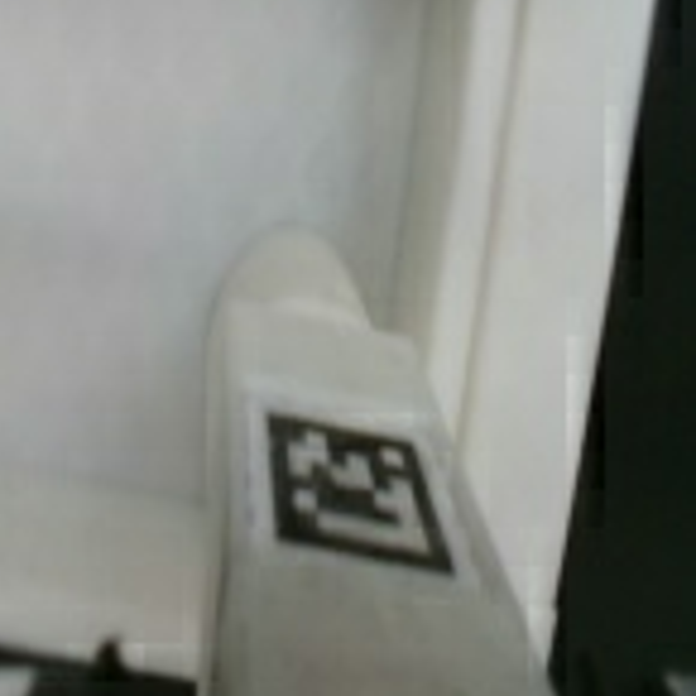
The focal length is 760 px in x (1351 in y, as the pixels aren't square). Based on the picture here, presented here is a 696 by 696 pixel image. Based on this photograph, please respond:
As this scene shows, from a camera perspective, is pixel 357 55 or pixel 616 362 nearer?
pixel 357 55

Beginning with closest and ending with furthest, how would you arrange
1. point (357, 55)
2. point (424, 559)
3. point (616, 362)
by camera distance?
point (424, 559), point (357, 55), point (616, 362)

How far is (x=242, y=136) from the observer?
0.143 metres

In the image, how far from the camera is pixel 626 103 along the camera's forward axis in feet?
0.412

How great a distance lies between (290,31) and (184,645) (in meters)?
0.066

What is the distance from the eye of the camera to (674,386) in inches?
6.69

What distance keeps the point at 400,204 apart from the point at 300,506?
7.2 cm

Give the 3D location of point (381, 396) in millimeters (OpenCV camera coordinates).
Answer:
(5, 4, 109)

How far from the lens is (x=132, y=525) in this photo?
146 mm

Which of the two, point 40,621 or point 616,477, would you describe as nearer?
point 40,621

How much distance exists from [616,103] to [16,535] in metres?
0.112

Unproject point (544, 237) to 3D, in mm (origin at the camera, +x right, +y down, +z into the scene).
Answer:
(33, -10, 128)

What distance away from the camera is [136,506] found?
15.1 cm

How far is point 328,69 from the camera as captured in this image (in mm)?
144

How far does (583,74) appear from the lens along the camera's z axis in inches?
4.88

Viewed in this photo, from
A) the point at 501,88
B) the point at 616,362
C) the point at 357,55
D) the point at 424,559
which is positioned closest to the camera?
the point at 424,559

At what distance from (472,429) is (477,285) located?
0.048ft

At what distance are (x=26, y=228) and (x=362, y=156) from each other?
0.211ft

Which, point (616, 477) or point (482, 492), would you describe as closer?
point (482, 492)

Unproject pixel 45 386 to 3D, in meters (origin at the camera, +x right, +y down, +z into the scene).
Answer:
(-0.059, 0.004, 0.145)

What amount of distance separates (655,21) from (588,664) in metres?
0.082

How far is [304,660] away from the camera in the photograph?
0.230 ft

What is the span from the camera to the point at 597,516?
0.566ft
